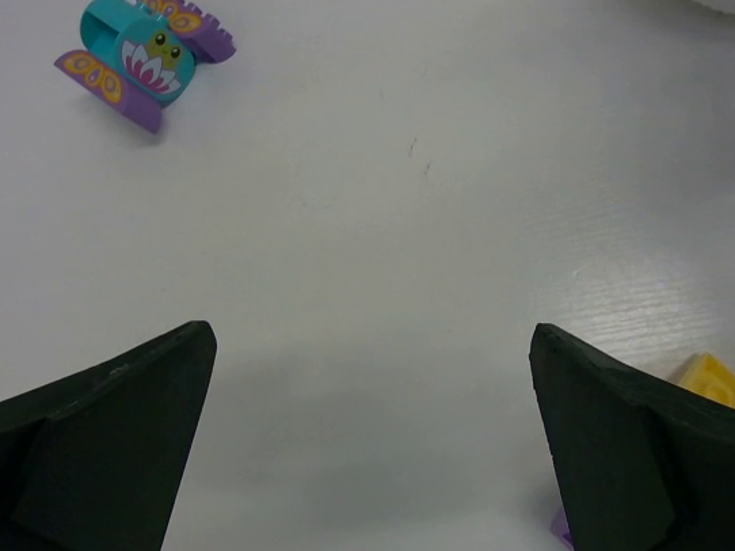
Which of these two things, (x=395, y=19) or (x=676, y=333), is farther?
(x=395, y=19)

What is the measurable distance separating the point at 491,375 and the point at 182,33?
0.27m

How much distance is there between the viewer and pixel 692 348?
0.26 meters

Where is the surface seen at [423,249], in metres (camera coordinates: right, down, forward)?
(0.032, -0.015, 0.300)

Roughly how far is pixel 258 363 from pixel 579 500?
232 millimetres

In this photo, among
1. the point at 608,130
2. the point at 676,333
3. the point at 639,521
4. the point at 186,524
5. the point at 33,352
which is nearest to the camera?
the point at 639,521

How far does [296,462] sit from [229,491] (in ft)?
0.15

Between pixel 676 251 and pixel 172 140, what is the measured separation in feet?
1.02

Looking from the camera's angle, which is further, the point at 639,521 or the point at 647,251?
the point at 647,251

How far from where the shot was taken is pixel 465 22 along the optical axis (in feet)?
1.03

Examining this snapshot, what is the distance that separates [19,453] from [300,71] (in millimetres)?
303

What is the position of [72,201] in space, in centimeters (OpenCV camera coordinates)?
(-20.0, -5.0, 36.7)

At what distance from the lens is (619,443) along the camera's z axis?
9.1 cm

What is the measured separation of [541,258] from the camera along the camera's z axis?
0.28 meters

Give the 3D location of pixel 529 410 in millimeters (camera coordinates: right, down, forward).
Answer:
(85, 71, 273)

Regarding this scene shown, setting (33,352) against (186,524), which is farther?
(33,352)

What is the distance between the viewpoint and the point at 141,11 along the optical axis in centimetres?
31.3

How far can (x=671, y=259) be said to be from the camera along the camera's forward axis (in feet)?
0.87

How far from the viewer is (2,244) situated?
1.236ft

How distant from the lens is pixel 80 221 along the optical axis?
363mm

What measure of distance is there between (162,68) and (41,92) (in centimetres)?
12.1

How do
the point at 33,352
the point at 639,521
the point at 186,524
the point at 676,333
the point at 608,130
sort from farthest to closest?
the point at 33,352, the point at 186,524, the point at 608,130, the point at 676,333, the point at 639,521

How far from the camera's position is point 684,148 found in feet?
0.89
